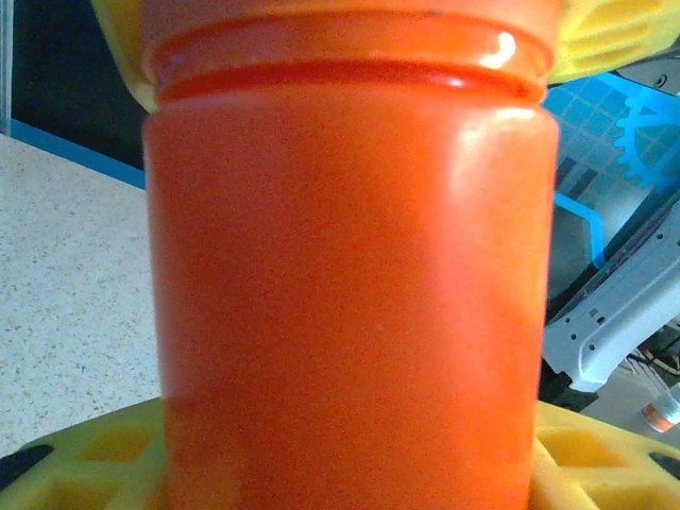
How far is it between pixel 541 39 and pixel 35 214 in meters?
0.576

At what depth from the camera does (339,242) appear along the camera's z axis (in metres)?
0.044

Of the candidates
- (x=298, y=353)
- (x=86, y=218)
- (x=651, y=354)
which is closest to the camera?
(x=298, y=353)

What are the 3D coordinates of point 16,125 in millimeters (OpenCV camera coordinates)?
(-490, -195, 620)

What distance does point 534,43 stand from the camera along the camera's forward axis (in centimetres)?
4.7

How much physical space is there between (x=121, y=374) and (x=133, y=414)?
349 millimetres

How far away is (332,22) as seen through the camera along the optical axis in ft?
0.135

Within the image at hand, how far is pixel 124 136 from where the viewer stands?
0.635 metres

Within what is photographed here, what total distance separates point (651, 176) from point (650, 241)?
37.7 cm

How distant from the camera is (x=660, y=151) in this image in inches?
24.84

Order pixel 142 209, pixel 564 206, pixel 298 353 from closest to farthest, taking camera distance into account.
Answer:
pixel 298 353 → pixel 142 209 → pixel 564 206

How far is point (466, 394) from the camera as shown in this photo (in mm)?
48

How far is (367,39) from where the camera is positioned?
0.042 meters

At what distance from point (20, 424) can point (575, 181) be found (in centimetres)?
74.9

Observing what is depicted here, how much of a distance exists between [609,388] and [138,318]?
791 mm

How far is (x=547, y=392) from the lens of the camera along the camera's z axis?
1.344 feet

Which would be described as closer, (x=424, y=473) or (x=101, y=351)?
(x=424, y=473)

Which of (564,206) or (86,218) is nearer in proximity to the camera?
(86,218)

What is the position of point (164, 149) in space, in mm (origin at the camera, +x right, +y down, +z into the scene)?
(-21, -12, 49)

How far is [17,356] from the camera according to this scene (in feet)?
1.129

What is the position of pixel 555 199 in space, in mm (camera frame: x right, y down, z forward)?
(353, -90, 673)

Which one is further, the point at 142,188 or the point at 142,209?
the point at 142,188

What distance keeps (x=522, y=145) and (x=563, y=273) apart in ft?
2.635
